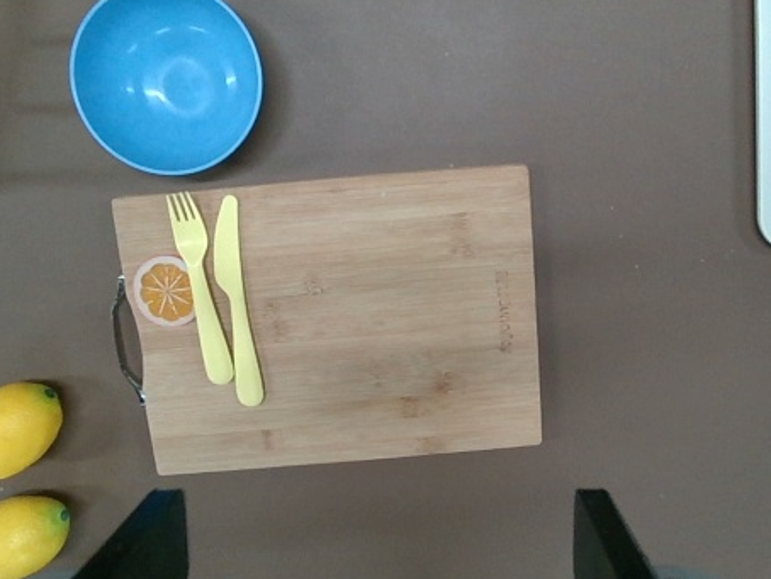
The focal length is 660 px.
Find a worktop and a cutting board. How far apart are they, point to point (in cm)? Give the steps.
Worktop: pixel (556, 44), depth ≈ 51.7 cm
Cutting board: pixel (384, 316), depth ≈ 53.8 cm
Offset across the image ≈ 25.5 cm
Depth offset = 53.8 - 51.7 = 2.1 cm
Distance = sqrt(offset across the image^2 + depth offset^2) = sqrt(25.5^2 + 2.1^2) = 25.6 cm
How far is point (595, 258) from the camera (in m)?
0.55
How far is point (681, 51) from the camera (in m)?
0.52
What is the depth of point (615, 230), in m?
0.54
